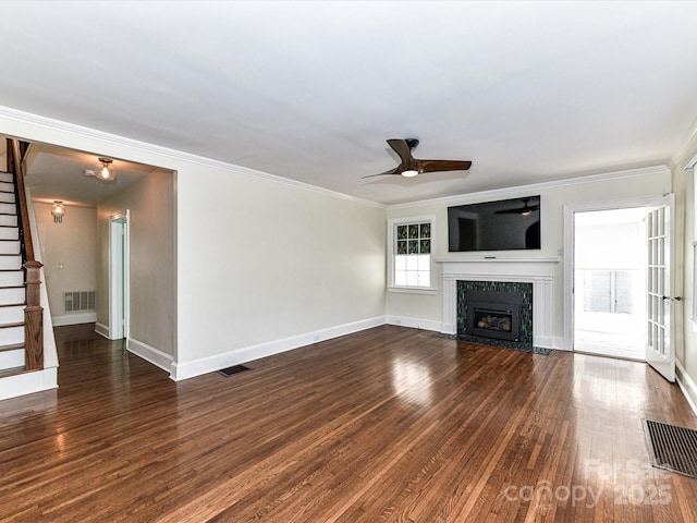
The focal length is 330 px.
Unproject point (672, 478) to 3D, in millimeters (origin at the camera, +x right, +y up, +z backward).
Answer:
(2021, -1356, -2078)

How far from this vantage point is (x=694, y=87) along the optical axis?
2342mm

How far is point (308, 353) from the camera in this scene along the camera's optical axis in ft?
15.9

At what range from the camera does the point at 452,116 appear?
2.81 meters

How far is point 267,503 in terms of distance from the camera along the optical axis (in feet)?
6.12

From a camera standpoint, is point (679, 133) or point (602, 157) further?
point (602, 157)

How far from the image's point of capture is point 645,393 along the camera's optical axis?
3391mm

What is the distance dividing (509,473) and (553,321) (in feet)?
12.1

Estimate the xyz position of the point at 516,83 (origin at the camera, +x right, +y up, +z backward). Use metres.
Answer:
(1.15, 1.22, -2.28)

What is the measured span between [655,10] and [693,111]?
1721mm

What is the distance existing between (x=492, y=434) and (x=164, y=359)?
12.1 ft

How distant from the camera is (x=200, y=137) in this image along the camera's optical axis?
330cm

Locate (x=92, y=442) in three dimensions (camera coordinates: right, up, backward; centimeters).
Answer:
(-190, -134, -247)

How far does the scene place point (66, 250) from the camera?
278 inches

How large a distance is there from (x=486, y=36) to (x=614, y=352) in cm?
501

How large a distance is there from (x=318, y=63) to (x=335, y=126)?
969mm

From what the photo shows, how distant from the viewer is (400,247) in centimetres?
694

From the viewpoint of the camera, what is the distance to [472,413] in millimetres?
2953

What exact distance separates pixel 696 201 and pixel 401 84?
10.1 ft

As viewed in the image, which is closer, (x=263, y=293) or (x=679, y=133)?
(x=679, y=133)

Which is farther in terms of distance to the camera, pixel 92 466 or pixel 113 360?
pixel 113 360

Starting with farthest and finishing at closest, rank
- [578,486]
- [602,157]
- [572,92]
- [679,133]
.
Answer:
[602,157], [679,133], [572,92], [578,486]

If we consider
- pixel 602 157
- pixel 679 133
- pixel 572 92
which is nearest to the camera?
pixel 572 92
